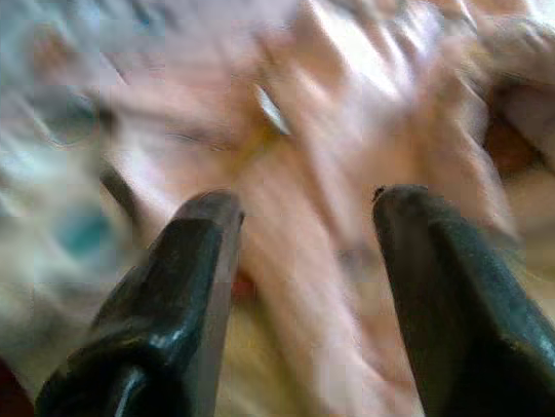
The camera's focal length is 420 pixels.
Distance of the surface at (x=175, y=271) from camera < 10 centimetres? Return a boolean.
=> true
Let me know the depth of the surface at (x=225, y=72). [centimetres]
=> 27.8 centimetres
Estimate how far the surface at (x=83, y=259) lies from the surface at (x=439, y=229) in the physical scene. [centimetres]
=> 18.1 centimetres
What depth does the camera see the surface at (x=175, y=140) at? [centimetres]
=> 24.0 centimetres
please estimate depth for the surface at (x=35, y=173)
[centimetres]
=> 22.2 centimetres
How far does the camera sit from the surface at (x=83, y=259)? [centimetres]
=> 20.3 centimetres
